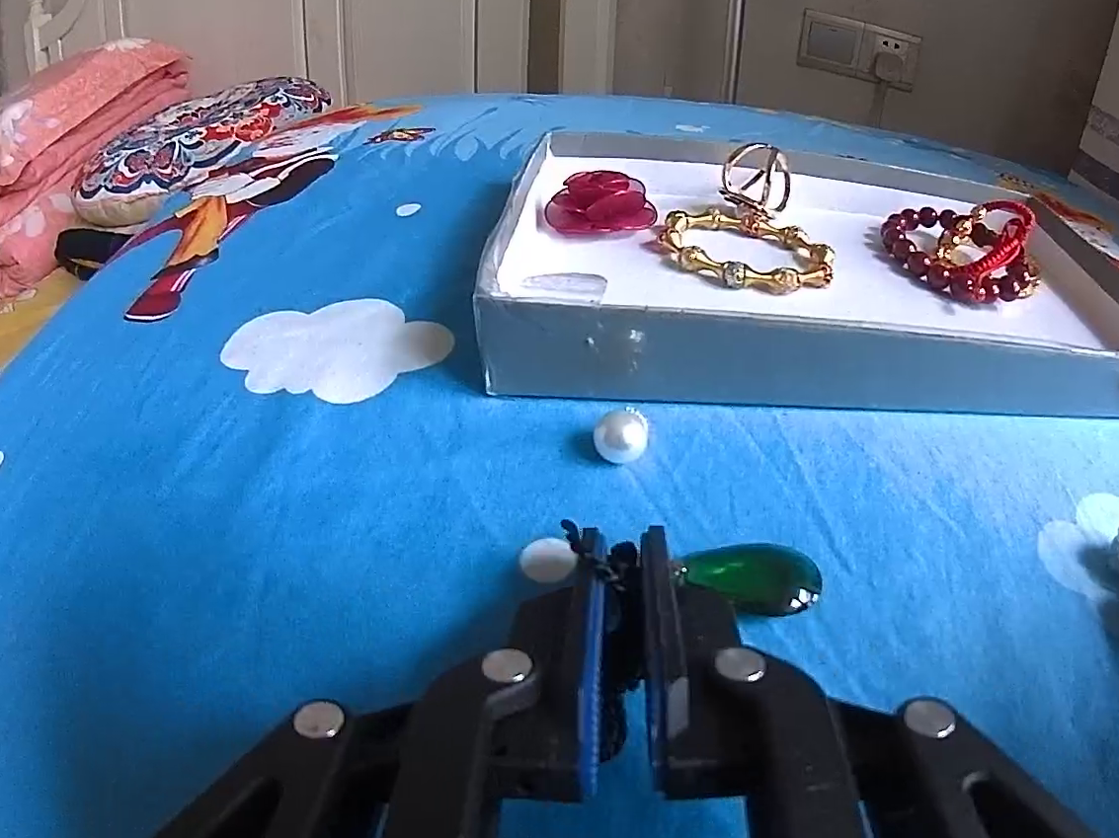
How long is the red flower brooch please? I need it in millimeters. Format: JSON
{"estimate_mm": 44}

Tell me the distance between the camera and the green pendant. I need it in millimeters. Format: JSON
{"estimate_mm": 122}

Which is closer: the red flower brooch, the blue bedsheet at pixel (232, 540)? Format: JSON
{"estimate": "blue bedsheet"}

